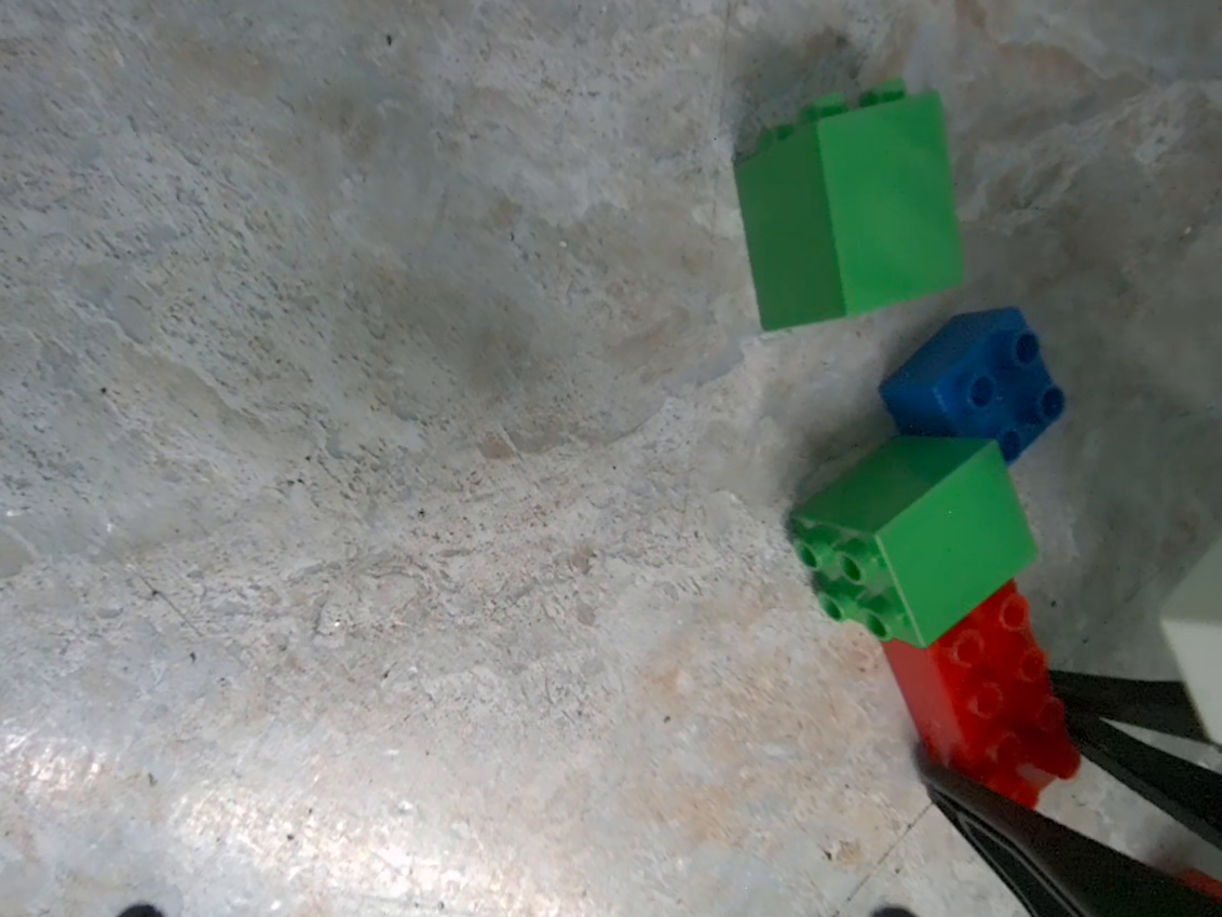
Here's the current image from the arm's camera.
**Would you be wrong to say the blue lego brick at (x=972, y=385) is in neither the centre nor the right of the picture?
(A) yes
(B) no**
(A) yes

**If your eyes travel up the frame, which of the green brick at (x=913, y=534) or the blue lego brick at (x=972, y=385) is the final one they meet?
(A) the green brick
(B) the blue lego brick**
(B) the blue lego brick

